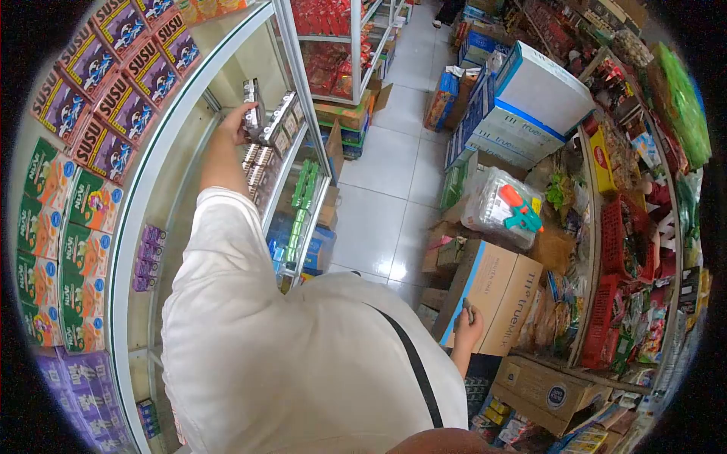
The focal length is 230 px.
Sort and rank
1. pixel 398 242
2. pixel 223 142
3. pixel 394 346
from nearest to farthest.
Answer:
pixel 394 346, pixel 223 142, pixel 398 242

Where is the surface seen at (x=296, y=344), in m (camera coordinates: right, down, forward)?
(-0.050, 0.095, 0.148)

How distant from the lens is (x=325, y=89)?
1058mm

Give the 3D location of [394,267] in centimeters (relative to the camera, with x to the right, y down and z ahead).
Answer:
(18.0, 31.3, 139.7)

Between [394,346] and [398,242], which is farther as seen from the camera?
[398,242]

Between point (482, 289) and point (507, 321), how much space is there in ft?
0.64

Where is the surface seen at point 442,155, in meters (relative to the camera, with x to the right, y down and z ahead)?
(0.563, -0.438, 1.583)

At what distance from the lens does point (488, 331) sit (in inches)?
27.54

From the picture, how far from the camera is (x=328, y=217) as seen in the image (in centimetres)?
113.3

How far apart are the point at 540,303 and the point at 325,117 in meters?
1.37

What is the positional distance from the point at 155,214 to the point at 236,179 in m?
0.39

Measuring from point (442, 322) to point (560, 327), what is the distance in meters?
0.62

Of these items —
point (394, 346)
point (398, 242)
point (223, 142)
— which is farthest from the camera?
point (398, 242)

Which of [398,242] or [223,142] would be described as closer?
[223,142]

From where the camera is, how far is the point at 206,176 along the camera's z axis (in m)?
0.33

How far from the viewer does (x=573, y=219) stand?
2.753 ft

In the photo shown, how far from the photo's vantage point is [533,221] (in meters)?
0.74

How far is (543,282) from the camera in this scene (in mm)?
781

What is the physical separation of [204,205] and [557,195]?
1255 mm

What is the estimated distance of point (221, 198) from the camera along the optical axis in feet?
0.85

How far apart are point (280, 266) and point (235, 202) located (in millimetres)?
586

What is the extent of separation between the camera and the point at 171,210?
0.52 metres
